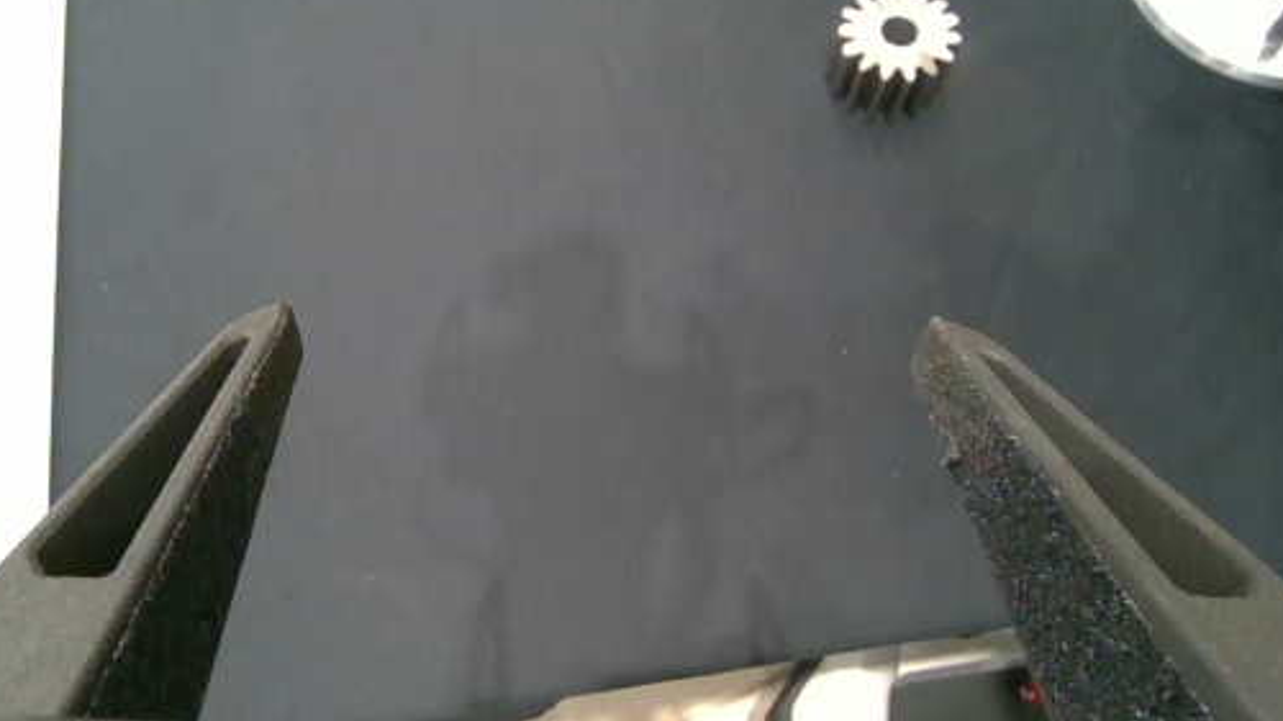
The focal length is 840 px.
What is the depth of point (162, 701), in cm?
7.8
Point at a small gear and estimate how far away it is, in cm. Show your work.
Location: (901, 39)
Opposite edges: (839, 37), (949, 63)
Apparent size = √((949 - 839)² + (63 - 37)²) = 113 px
Real size ≈ 4.7 cm
Distance from the camera = focal length · real size / apparent size = 840 · 4.7 / 113 = 34.9 cm
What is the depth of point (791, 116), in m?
0.383
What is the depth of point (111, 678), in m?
0.069
